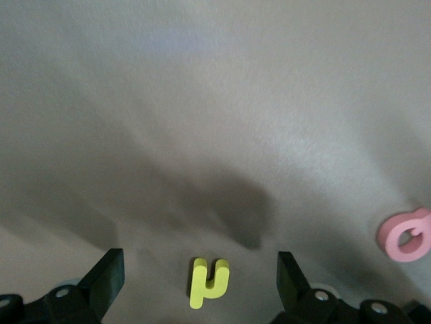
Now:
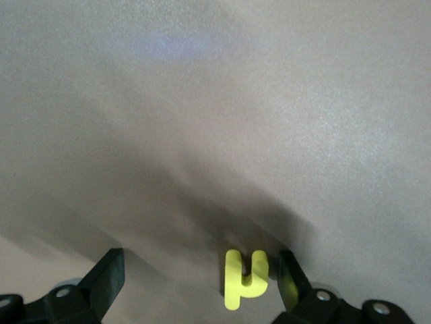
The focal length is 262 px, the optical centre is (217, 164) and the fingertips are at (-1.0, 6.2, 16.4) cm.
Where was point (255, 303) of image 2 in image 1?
[215, 303]
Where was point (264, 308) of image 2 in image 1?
[222, 308]
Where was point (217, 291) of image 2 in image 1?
[185, 291]
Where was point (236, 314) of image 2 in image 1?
[198, 312]
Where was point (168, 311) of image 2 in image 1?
[140, 307]
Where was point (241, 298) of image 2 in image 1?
[204, 298]
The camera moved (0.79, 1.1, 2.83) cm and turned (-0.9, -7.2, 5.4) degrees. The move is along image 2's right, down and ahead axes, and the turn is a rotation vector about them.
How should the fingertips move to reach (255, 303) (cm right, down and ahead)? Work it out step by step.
In image 1: (215, 303)
Lens distortion: small
Without the rotation = (215, 303) rotated by (0.9, 7.2, -5.4) degrees = (261, 297)
Parallax in x = 261 - 255 = 6 px, too small to triangulate
Depth by eye ≈ 15.0 cm
Right of the camera = (x - centre x) · depth / focal length = (255 - 217) · 15.0 / 262 = 2.2 cm
Down from the camera = (y - centre y) · depth / focal length = (303 - 164) · 15.0 / 262 = 8.0 cm
Offset = (right, down, depth) - fingertips = (2.2, 8.0, 15.0) - (-1.0, 6.2, 16.4) = (3.2, 1.8, -1.4) cm
Between the fingers? maybe
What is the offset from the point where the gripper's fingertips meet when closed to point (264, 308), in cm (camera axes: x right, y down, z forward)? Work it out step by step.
In image 1: (222, 308)
Lens distortion: small
Without the rotation = (222, 308) rotated by (0.9, 7.2, -5.4) degrees = (268, 302)
Parallax in y = 302 - 308 = -6 px, too small to triangulate
Depth by eye ≈ 15.0 cm
Right of the camera = (x - centre x) · depth / focal length = (264 - 217) · 15.0 / 262 = 2.7 cm
Down from the camera = (y - centre y) · depth / focal length = (308 - 164) · 15.0 / 262 = 8.2 cm
Offset = (right, down, depth) - fingertips = (2.7, 8.2, 15.0) - (-1.0, 6.2, 16.4) = (3.7, 2.0, -1.4) cm
Between the fingers? no
